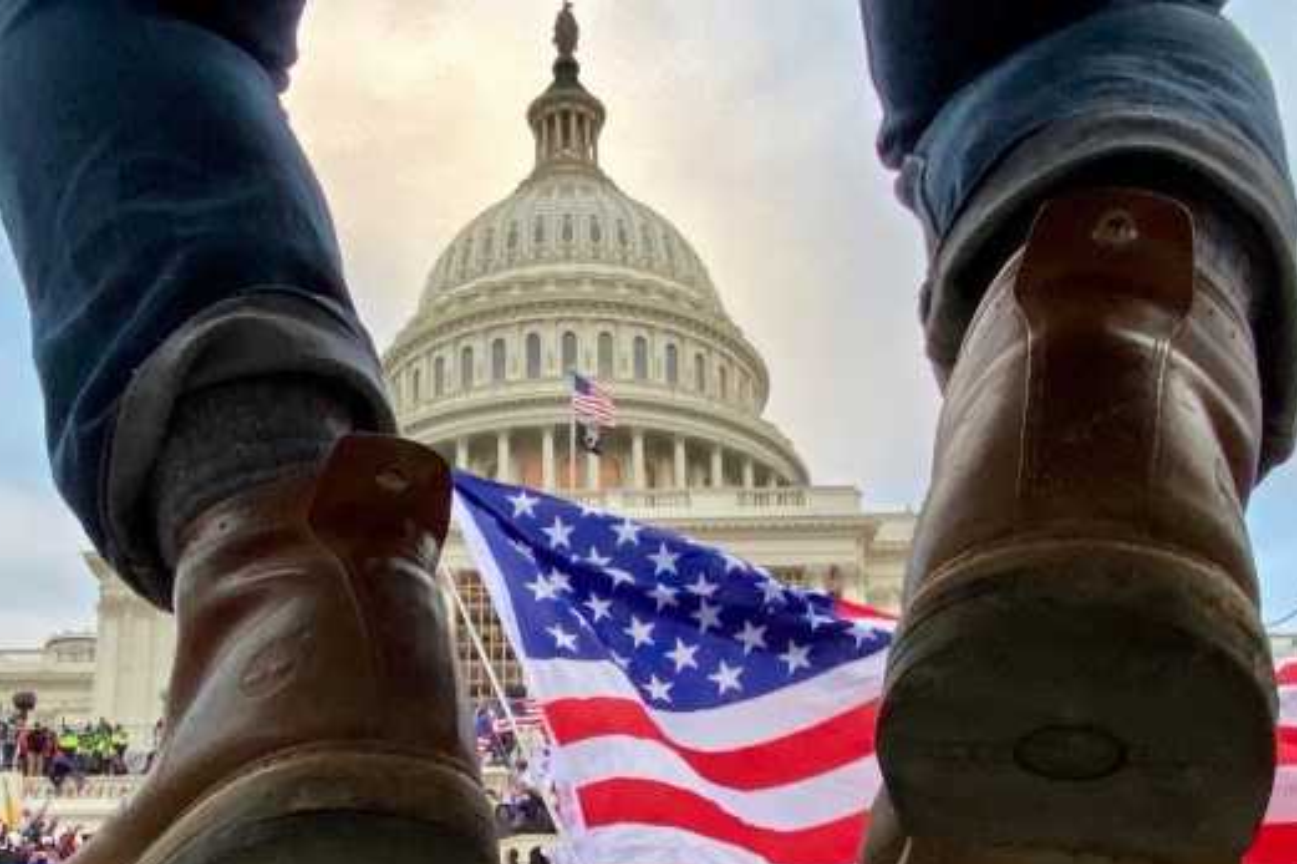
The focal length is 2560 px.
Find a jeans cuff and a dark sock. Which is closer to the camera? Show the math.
Jeans cuff: pixel (1146, 143), depth ≈ 88.8 cm
Dark sock: pixel (242, 444), depth ≈ 98.9 cm
Depths: 88.8 < 98.9
Answer: jeans cuff
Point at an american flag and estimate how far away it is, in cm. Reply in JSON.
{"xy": [690, 718], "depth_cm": 334.2}
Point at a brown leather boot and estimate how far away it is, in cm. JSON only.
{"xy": [1079, 623], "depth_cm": 79.8}
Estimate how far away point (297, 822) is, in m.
0.87
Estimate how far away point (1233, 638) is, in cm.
80.1
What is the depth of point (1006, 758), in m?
0.82
